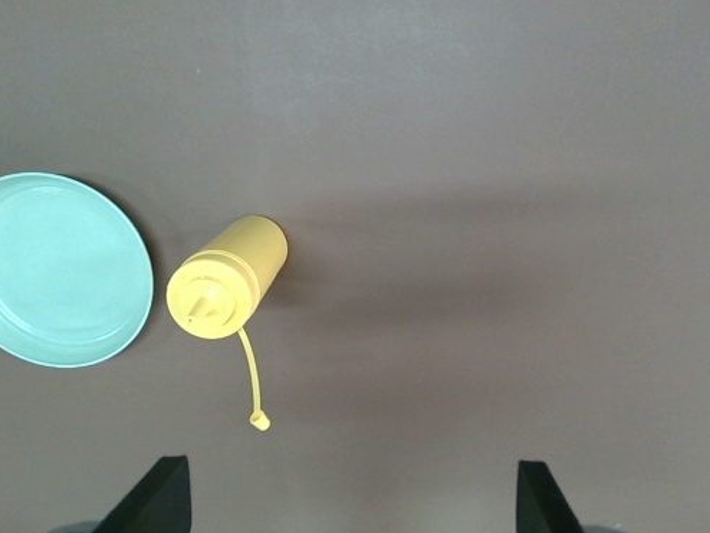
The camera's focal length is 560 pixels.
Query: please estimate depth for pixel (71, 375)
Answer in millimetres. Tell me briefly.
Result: 621 millimeters from the camera.
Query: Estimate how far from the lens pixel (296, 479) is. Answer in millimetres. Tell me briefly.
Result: About 644 millimeters from the camera.
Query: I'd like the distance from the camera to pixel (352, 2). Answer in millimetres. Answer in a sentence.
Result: The depth is 502 millimeters.
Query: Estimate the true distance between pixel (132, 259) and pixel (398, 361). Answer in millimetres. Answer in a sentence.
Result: I'd say 291 millimeters.
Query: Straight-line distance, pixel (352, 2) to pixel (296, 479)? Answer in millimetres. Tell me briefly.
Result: Roughly 508 millimeters.
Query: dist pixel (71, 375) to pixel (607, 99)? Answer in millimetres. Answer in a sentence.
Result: My estimate is 622 millimeters.
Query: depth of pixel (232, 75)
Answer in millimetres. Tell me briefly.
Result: Roughly 526 millimeters from the viewpoint.
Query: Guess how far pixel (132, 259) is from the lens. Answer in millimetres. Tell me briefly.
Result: Somewhere near 572 millimeters.
